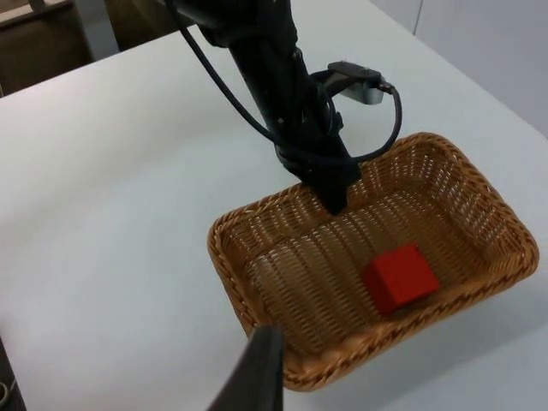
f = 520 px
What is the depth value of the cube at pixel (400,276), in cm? 50.0 centimeters
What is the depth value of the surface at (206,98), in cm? 73.6 centimeters
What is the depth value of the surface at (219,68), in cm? 77.3 centimeters
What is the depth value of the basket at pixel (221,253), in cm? 50.9 centimeters
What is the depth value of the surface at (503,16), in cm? 66.0 centimeters
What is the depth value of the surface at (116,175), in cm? 65.8 centimeters
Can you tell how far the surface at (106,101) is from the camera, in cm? 73.3 centimeters
